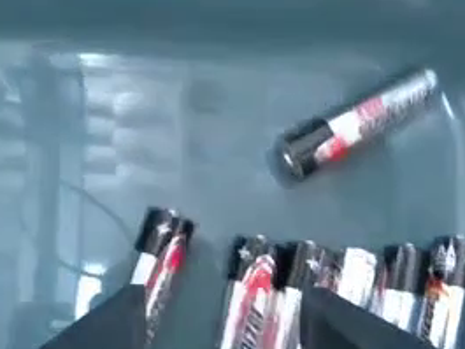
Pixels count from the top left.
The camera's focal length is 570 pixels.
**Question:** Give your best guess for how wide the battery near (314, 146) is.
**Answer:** 1.2cm

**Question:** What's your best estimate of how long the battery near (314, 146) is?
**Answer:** 5.2cm

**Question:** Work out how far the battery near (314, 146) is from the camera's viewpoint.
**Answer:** 16.2cm

